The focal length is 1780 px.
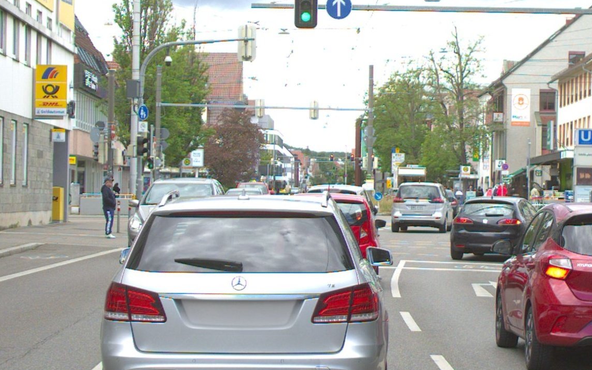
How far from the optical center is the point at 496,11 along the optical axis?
1563 inches

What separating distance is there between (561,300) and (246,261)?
5059 millimetres

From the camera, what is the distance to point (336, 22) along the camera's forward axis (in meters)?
39.5

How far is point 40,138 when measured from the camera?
56.2 meters

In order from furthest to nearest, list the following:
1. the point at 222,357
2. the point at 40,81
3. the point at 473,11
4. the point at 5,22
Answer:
1. the point at 40,81
2. the point at 5,22
3. the point at 473,11
4. the point at 222,357

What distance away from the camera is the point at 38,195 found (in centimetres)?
5531

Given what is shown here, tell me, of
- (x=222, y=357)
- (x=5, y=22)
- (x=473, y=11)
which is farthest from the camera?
(x=5, y=22)

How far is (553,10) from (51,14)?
2215 cm

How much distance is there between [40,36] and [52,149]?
4578 millimetres

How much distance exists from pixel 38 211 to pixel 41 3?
6.48 meters

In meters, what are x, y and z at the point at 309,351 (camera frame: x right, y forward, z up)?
(0.08, 10.25, -0.95)

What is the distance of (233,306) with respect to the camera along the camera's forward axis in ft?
33.6

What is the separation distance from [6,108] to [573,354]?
3655cm

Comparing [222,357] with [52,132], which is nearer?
[222,357]

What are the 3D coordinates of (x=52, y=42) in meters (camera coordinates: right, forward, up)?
(-8.00, 58.55, 4.64)

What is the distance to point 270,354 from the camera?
403 inches

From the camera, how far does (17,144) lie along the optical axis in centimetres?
5182

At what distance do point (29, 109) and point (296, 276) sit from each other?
4377cm

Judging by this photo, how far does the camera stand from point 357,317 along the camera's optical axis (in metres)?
10.5

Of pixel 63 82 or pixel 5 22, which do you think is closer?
pixel 5 22

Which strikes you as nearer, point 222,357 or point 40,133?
point 222,357

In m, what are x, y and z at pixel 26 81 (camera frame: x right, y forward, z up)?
(-7.96, 52.78, 3.04)

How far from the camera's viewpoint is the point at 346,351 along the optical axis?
10.3 m
